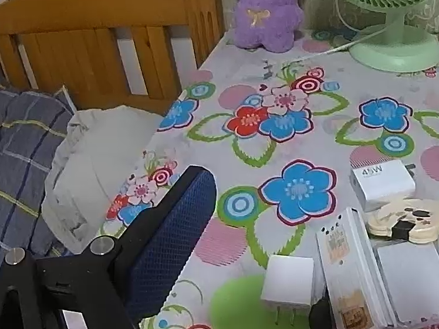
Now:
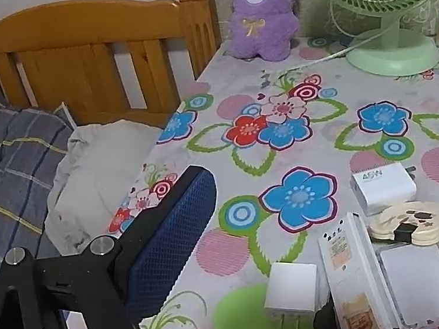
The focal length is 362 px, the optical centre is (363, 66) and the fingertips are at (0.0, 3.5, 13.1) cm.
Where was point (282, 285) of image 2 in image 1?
[278, 277]
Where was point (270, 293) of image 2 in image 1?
[267, 285]
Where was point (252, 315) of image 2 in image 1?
[247, 306]
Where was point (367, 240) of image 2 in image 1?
[365, 235]
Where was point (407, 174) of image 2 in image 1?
[406, 171]
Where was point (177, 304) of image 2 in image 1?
[173, 293]
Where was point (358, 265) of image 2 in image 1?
[355, 261]
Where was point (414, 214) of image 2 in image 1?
[411, 212]
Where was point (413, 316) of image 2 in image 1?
[407, 313]
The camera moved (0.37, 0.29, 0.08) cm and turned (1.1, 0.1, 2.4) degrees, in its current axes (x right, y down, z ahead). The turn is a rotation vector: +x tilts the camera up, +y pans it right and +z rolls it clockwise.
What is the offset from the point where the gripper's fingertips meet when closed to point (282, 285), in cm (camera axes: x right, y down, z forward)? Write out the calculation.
Same point in image 1: (278, 277)
Lens distortion: too large to triangulate
Estimated depth ≈ 24.5 cm
Right of the camera ≈ -6.5 cm
Down from the camera ≈ 17.5 cm
Offset = (right, down, depth) − fingertips = (-6.5, 17.5, 24.5) − (0.0, 3.5, 13.1) = (-6.5, 14.0, 11.4) cm
Between the fingers? no
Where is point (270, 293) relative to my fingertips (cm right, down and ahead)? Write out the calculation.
Same point in image 1: (267, 285)
Lens distortion: too large to triangulate
Estimated depth ≈ 23.6 cm
Right of the camera ≈ -7.3 cm
Down from the camera ≈ 17.8 cm
Offset = (right, down, depth) − fingertips = (-7.3, 17.8, 23.6) − (0.0, 3.5, 13.1) = (-7.3, 14.3, 10.5) cm
Between the fingers? no
